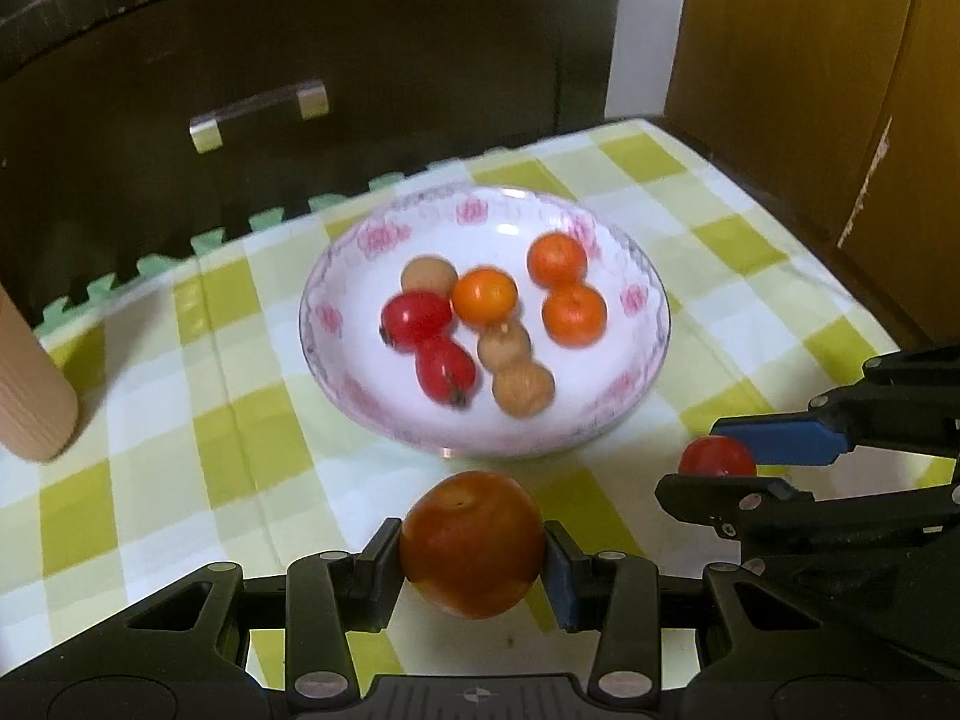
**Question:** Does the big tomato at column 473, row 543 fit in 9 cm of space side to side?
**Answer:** yes

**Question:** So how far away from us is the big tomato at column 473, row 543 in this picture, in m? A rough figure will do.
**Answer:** 0.13

